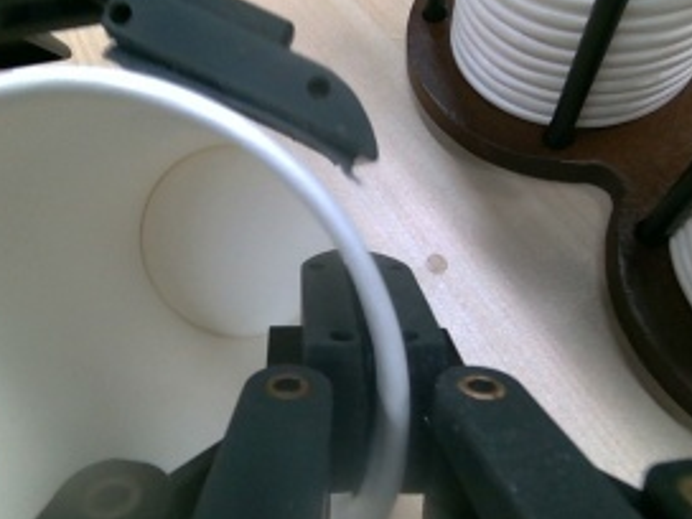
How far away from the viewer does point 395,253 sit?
171mm

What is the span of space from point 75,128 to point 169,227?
0.051 m

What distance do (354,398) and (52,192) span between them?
0.189 ft

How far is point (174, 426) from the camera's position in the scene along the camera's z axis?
11.2cm

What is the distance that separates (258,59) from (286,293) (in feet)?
0.241

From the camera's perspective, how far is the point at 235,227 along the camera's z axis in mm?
130

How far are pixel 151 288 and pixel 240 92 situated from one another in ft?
0.216

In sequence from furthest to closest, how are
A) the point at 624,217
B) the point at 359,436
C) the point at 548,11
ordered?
the point at 624,217, the point at 548,11, the point at 359,436

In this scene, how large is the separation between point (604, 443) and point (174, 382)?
10.8cm

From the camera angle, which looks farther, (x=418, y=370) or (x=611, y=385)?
(x=611, y=385)

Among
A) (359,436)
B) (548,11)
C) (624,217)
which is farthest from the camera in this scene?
(624,217)

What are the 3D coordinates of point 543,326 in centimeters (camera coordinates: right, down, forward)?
(5.4, 1.9, 15.8)

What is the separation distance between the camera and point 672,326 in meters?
0.145

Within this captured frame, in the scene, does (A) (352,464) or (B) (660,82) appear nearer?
(A) (352,464)

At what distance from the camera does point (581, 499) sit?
50mm

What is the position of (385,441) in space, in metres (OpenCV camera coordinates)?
(0.005, 0.023, 0.070)

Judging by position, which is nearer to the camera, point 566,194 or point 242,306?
point 242,306

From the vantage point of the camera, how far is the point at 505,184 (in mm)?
178

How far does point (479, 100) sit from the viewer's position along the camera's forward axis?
17.9cm

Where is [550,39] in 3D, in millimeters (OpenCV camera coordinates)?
(52, -56, 145)

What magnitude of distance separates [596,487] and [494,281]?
11.6 centimetres

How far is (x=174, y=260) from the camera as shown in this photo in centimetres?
12.9

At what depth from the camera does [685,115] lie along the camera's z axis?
0.169 metres
